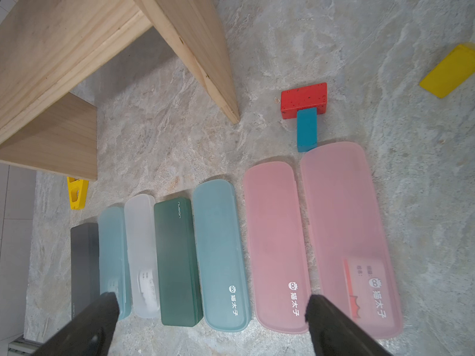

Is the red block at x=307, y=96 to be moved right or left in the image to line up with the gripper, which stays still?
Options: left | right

left

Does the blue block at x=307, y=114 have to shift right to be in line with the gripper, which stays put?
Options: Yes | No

No

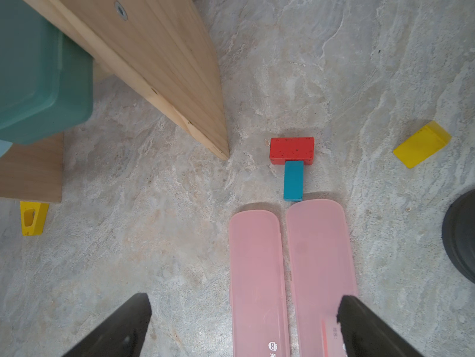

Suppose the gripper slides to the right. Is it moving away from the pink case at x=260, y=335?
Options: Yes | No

No

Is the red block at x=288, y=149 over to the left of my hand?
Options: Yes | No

No

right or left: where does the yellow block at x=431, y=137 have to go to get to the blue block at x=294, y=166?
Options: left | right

left

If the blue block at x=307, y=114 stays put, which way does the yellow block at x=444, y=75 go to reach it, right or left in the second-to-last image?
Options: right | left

left

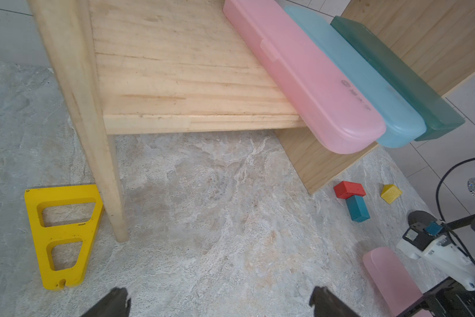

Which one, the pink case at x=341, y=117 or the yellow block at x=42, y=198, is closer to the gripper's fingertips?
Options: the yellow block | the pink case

the pink case

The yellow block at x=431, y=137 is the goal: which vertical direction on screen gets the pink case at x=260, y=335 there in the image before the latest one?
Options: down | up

up

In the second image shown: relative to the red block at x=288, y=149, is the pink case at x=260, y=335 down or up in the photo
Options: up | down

down

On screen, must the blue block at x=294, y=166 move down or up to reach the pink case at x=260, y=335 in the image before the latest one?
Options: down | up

down

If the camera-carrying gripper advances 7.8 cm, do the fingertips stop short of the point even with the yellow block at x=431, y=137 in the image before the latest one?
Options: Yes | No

Yes

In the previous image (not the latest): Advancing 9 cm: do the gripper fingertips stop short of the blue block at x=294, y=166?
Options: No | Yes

Yes

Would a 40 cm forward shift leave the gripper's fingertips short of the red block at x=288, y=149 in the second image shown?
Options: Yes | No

No

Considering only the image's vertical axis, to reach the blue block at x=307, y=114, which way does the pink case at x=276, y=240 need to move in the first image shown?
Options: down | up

up

